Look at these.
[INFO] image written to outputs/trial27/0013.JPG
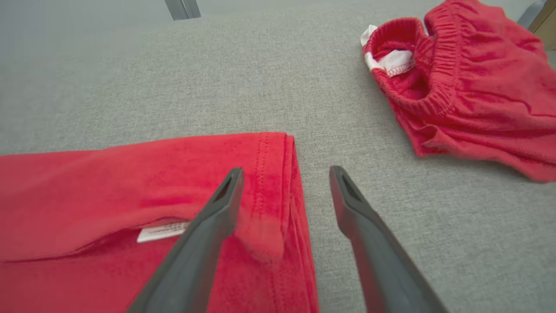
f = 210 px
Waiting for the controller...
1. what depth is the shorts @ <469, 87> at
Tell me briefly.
Looks like 135 millimeters.
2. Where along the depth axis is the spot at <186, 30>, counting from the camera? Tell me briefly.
269 millimeters from the camera.
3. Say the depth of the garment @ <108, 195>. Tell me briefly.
Looks like 133 millimeters.
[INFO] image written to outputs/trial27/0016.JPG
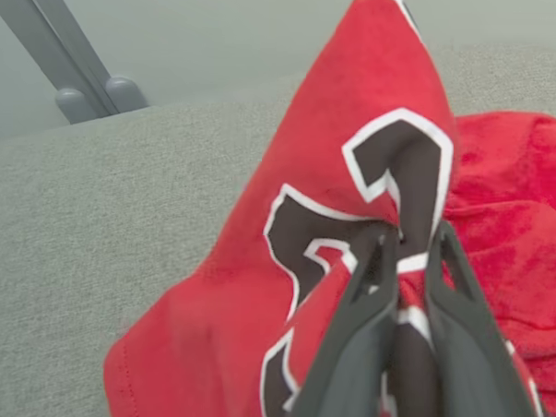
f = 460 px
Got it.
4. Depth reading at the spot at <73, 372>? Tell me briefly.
It's roughly 259 millimeters from the lens.
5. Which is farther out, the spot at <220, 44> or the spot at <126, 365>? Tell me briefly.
The spot at <220, 44> is deeper.
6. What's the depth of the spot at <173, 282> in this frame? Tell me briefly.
Estimated at 278 millimeters.
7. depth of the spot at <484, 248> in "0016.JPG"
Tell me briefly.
About 193 millimeters.
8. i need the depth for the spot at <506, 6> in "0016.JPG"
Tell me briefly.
Its depth is about 613 millimeters.
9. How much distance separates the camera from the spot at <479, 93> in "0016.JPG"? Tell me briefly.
It's 338 millimeters away.
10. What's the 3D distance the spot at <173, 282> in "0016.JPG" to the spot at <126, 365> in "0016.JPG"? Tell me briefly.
Looks like 51 millimeters.
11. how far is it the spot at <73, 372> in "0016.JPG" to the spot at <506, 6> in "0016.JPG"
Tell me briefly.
Best guess: 682 millimeters.
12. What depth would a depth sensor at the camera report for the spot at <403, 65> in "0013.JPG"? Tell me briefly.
It's roughly 180 millimeters from the lens.
